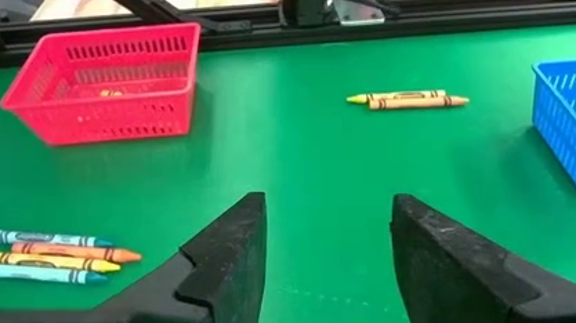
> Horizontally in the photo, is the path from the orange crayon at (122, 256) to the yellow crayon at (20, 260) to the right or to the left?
Left
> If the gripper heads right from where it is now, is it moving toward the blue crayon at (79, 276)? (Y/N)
N
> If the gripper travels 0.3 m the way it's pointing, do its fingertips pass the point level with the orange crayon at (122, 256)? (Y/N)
Y
